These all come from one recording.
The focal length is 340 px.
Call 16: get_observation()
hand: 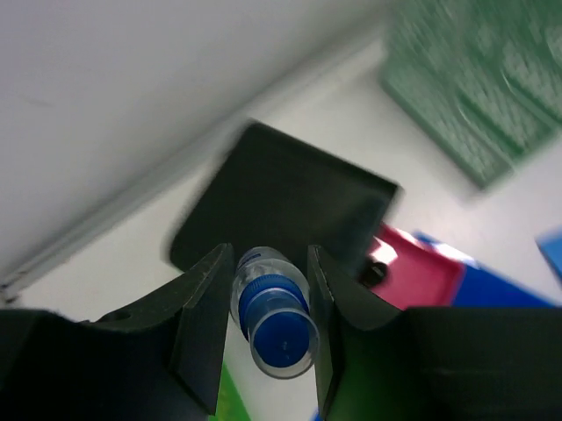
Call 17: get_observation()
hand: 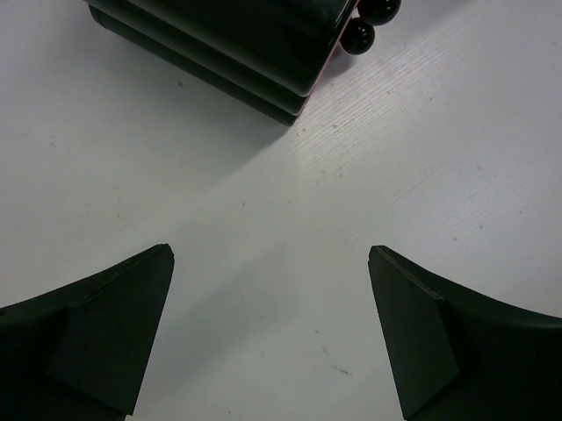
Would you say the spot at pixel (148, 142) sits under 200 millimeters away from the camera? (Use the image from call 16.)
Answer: Nope.
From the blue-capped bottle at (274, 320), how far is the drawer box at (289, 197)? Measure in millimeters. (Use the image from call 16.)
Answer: 255 millimeters.
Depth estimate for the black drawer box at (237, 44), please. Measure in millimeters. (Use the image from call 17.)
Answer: 179 millimeters.
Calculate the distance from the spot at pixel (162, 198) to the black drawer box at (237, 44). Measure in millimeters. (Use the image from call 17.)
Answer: 202 millimeters.
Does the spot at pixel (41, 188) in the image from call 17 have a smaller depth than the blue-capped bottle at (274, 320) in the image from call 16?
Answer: Nope.
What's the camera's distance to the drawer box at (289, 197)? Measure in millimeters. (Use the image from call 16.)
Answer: 351 millimeters.
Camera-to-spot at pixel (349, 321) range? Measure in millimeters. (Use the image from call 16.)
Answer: 66 millimeters.
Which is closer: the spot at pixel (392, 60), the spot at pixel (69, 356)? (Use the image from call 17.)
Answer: The spot at pixel (69, 356).
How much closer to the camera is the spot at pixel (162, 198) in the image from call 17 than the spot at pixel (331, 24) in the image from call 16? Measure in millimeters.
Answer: 263 millimeters.
